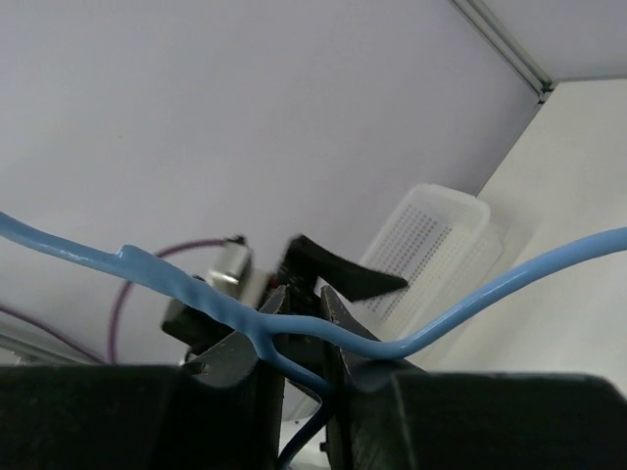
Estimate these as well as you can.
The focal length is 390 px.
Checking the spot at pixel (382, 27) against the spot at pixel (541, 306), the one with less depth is the spot at pixel (541, 306).
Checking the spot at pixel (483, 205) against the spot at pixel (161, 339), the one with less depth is the spot at pixel (483, 205).
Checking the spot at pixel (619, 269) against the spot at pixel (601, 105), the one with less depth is the spot at pixel (619, 269).
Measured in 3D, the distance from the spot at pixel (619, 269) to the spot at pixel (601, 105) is 32.6 cm.
